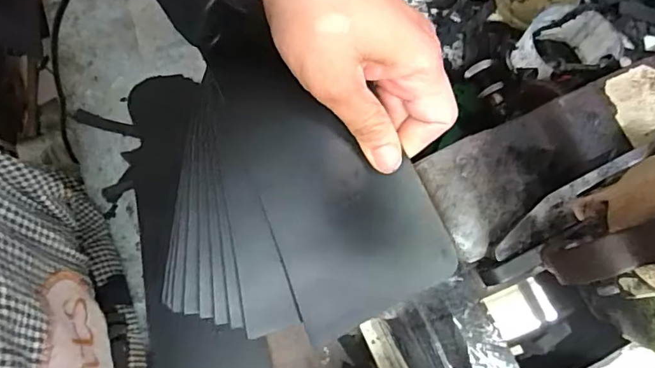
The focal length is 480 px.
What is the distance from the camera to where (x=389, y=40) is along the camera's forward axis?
20.8cm

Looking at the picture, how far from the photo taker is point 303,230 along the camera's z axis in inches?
9.19

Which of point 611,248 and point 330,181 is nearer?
point 611,248

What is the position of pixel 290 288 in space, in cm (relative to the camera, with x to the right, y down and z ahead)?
(-1.7, 4.9, 22.8)

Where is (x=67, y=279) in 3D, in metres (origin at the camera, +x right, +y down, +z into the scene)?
(-0.140, 0.051, 0.258)

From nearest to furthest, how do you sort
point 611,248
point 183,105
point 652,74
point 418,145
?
point 611,248 < point 418,145 < point 652,74 < point 183,105

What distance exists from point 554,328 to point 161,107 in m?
0.327

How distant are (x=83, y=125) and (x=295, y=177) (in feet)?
0.829

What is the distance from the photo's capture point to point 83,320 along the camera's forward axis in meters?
0.260

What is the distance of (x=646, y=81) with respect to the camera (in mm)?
275

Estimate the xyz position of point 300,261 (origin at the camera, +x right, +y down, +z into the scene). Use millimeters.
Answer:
(-13, 37, 231)

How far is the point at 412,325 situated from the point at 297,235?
0.084 meters

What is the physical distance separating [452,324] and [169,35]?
328 mm

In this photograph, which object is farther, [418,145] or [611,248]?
[418,145]

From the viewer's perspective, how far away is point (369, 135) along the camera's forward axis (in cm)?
23.4

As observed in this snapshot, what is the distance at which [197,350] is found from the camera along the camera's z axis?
362 mm

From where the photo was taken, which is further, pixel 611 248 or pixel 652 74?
pixel 652 74

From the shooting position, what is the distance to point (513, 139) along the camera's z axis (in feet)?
0.867

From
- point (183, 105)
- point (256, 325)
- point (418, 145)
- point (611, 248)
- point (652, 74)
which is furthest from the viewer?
point (183, 105)

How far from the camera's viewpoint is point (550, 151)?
0.871ft

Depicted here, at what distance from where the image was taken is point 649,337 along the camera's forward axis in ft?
0.700

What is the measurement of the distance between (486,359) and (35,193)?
0.850 feet

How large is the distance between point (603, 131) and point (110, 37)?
384 mm
